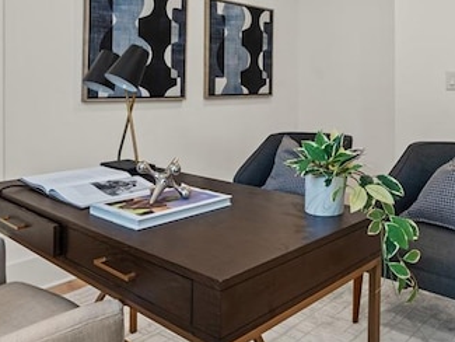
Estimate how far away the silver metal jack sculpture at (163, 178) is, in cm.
147.3
